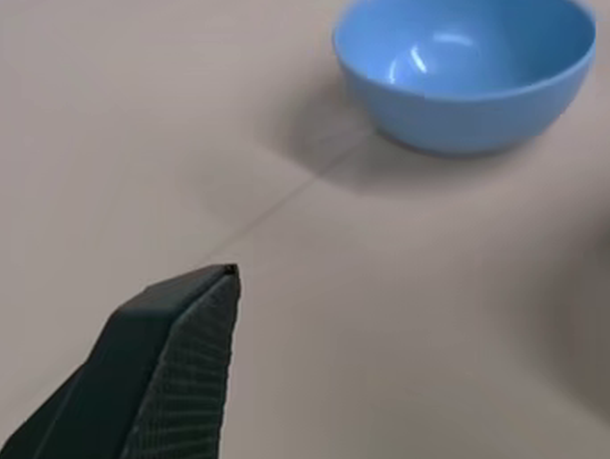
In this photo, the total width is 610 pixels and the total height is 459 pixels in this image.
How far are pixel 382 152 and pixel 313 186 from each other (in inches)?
1.65

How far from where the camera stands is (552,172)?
32.9 centimetres

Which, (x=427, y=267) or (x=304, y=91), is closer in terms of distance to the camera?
(x=427, y=267)

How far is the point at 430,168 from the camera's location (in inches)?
13.64

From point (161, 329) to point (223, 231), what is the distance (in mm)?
260

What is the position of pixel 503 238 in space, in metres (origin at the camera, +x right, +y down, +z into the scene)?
(0.087, 0.004, 0.302)

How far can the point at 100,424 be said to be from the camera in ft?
0.212

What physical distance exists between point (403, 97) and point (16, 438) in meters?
0.274

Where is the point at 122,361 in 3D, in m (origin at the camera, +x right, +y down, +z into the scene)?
(-0.018, 0.013, 0.071)

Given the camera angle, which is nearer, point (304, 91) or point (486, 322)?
point (486, 322)

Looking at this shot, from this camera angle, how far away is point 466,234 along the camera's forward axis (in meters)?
0.309

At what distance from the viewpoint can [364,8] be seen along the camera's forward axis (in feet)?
1.247

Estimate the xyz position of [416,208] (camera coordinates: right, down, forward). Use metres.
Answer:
(0.052, -0.010, 0.328)

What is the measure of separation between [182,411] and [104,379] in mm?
11

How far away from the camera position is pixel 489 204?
320 mm

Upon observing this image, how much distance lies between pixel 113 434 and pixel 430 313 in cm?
22.6

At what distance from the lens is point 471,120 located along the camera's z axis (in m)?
0.313

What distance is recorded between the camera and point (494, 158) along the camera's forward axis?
34.4 centimetres

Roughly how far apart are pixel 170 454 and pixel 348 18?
12.92 inches

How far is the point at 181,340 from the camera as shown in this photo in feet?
0.254
